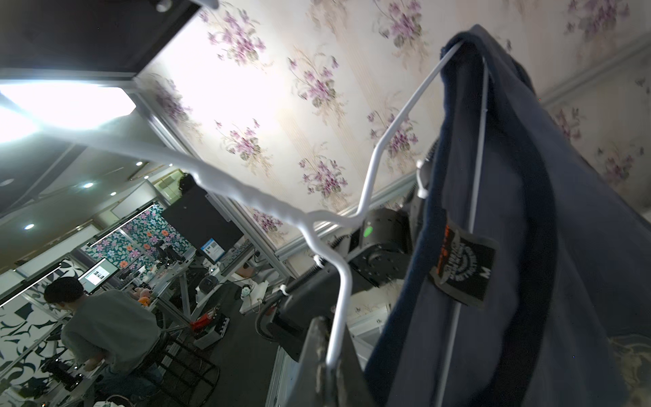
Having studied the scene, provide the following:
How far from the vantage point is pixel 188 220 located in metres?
0.737

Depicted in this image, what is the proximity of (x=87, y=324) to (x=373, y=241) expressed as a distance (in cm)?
274.6

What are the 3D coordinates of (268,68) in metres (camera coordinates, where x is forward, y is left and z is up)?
(0.522, 0.136, 0.286)

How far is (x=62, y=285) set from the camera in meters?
1.863

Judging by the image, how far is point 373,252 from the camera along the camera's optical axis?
272 mm

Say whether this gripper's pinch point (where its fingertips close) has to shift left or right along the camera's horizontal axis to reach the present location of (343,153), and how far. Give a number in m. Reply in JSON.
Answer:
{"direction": "right", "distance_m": 0.042}

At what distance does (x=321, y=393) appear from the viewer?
0.063 metres

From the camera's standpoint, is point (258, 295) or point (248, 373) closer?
point (258, 295)

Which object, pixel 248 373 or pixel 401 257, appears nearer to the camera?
pixel 401 257

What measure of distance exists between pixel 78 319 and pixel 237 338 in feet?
4.647

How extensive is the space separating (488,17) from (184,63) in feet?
2.191

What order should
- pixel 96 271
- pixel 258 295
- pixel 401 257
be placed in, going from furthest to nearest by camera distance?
pixel 96 271
pixel 258 295
pixel 401 257

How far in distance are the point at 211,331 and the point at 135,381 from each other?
0.790 meters

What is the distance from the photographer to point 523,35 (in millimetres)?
487

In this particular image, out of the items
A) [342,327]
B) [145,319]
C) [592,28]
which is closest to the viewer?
[342,327]

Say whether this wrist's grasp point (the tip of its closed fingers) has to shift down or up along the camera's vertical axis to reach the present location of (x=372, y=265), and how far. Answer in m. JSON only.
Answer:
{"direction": "down", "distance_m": 0.022}

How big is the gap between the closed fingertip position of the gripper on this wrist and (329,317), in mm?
311

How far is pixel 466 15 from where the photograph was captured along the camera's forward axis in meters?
0.476

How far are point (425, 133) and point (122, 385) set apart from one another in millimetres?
3121

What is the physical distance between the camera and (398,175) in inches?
24.46

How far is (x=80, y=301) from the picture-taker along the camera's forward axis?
1.923 meters

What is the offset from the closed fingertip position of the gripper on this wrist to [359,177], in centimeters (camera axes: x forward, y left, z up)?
(53.3, -8.6, 11.5)

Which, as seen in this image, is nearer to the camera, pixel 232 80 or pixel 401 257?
pixel 401 257

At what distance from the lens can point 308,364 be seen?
71 mm

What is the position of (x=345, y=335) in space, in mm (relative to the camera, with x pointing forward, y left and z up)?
(82, -6, -45)

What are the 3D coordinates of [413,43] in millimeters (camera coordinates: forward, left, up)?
(498, -186, 323)

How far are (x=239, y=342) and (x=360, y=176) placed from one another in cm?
276.2
